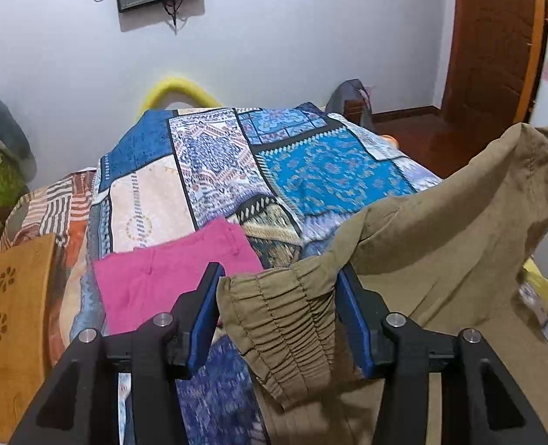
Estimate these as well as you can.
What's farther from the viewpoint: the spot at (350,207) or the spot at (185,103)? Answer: The spot at (185,103).
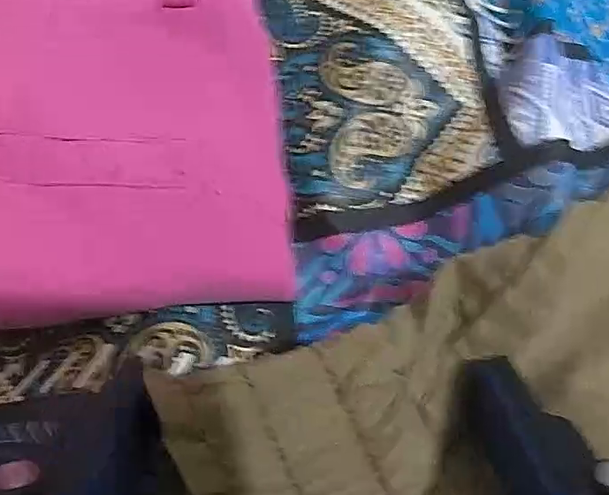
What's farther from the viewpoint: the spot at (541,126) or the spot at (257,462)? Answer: The spot at (541,126).
